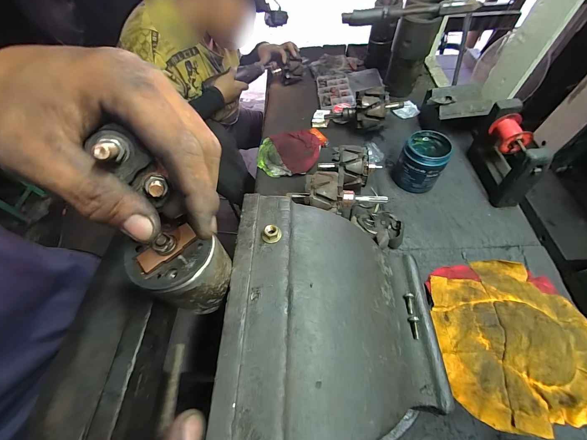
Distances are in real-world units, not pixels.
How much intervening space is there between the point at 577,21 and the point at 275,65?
168.6 centimetres

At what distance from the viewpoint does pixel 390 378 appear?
19.4 centimetres

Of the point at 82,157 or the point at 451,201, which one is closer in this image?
the point at 82,157

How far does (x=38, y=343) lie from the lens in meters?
0.264

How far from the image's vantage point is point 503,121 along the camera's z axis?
1.638ft

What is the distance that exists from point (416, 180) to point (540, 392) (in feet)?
1.289

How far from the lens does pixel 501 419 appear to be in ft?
0.772

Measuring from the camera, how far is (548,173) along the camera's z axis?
2.437 feet

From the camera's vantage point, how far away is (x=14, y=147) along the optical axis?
0.111 m

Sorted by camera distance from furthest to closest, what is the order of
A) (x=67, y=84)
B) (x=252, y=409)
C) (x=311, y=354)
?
(x=311, y=354) → (x=252, y=409) → (x=67, y=84)

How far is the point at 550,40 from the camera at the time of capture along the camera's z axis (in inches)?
23.90

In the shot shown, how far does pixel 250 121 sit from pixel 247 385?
117.2 centimetres

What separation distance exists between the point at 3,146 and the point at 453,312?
1.211 feet

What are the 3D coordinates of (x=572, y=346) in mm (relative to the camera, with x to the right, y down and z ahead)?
(272, 123, 247)

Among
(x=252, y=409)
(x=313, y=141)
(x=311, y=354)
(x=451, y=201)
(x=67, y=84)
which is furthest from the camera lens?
(x=313, y=141)

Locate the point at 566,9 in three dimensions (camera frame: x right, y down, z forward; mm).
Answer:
(600, -463, 555)

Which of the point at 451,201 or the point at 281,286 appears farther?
the point at 451,201

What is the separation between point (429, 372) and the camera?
0.760ft

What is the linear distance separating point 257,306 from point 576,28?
216.2 centimetres

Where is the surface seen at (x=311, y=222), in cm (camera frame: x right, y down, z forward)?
(1.7, 0.2, 24.0)

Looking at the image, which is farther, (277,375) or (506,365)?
(506,365)

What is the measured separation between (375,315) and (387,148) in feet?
1.788

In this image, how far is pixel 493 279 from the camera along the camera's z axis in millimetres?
297
